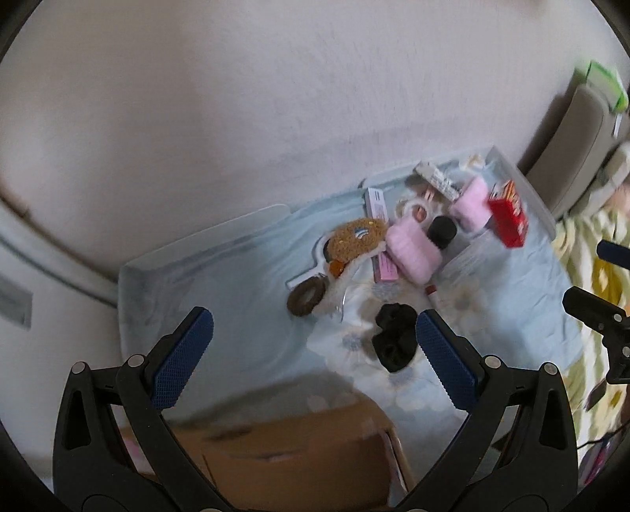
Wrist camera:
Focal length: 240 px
In this picture, how far from the camera is the spot at (166,328), in centimetres?
Answer: Its depth is about 30.4 cm.
Find the distance between the spot at (400,344) and the camera. Give it in centimetres.
Answer: The spot at (400,344) sits about 22.6 cm away.
Please report the distance between the lens and the spot at (391,378). Give it in centimetres.
Answer: Its depth is about 24.1 cm.
